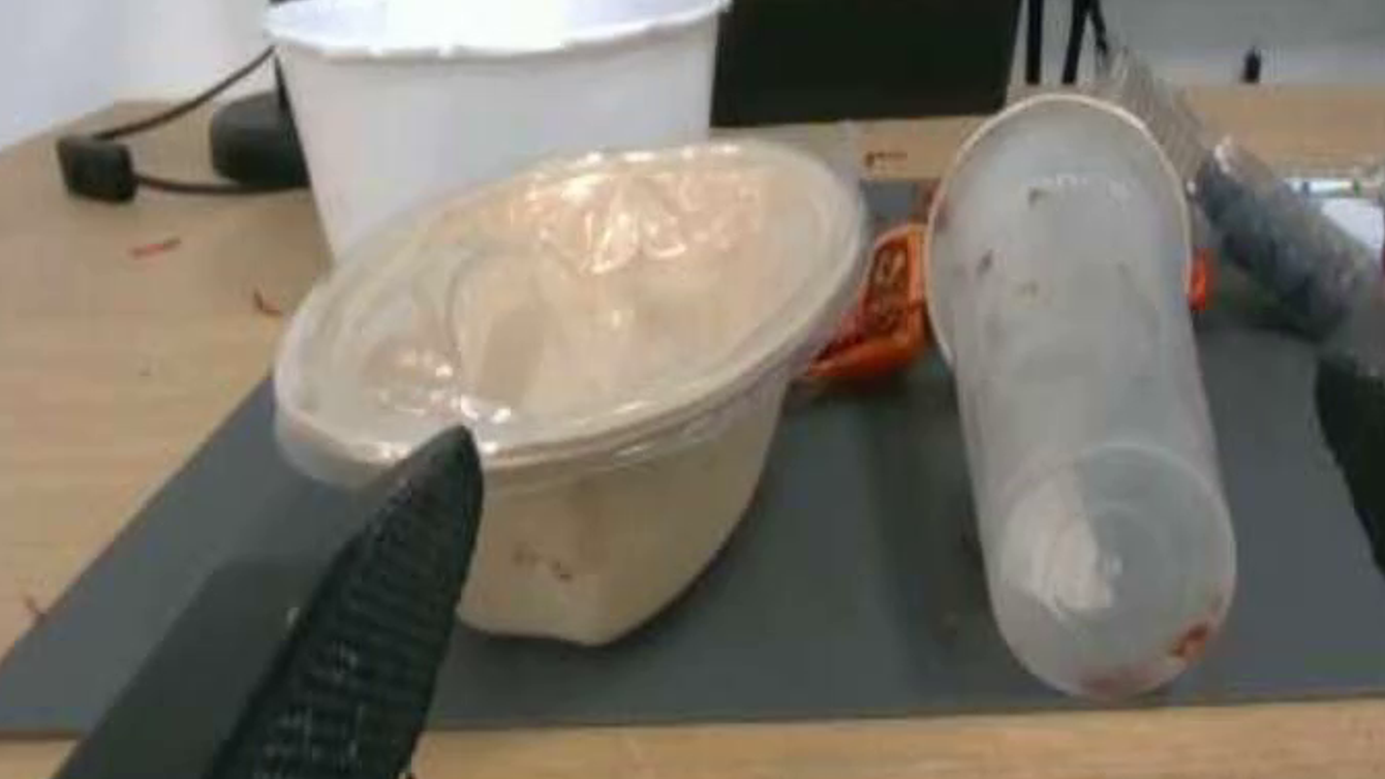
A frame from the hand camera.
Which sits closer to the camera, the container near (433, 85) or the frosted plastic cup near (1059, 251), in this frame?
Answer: the frosted plastic cup
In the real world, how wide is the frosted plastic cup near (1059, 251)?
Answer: 0.059 meters
